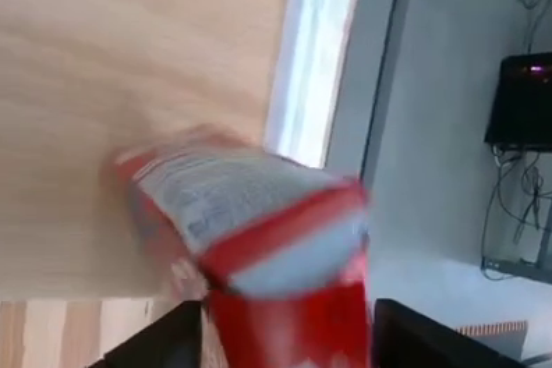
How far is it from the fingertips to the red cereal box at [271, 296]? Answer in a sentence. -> The straight-line distance between the gripper tips and the red cereal box at [271, 296] is 17 millimeters.
